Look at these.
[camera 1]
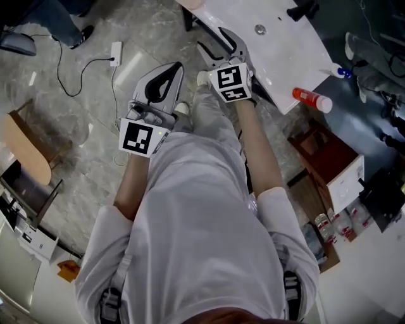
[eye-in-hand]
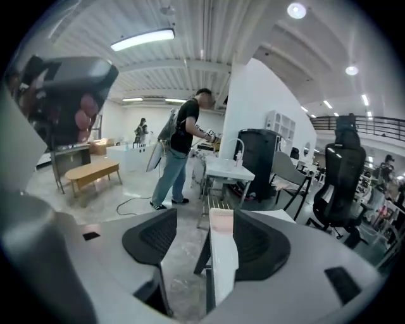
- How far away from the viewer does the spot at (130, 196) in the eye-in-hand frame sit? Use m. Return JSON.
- {"answer_m": 1.31}
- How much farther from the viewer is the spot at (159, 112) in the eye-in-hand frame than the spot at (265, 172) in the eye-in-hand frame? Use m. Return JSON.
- {"answer_m": 3.01}
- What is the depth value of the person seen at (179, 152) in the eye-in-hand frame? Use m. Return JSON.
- {"answer_m": 1.07}
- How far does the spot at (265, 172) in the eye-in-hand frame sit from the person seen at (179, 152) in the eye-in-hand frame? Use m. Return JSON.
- {"answer_m": 1.18}
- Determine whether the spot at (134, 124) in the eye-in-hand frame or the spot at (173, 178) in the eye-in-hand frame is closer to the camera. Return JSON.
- {"answer": "spot at (173, 178) in the eye-in-hand frame"}
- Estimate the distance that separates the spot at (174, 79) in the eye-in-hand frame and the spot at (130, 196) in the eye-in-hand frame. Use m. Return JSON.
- {"answer_m": 3.36}
